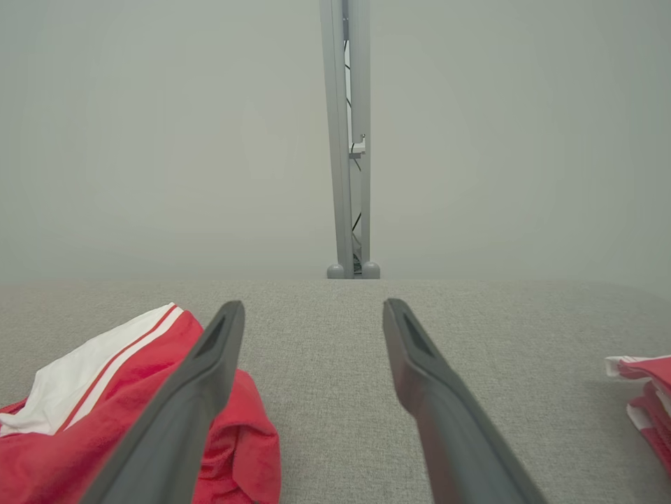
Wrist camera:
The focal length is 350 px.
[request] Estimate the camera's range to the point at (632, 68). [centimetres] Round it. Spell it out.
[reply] Fifty-seven centimetres
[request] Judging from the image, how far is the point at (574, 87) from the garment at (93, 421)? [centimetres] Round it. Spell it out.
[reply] Seventy-six centimetres
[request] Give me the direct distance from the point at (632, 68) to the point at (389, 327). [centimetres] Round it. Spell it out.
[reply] Seventy-two centimetres
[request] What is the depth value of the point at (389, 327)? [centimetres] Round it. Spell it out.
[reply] Ten centimetres
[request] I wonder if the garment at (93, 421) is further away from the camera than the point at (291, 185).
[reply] No
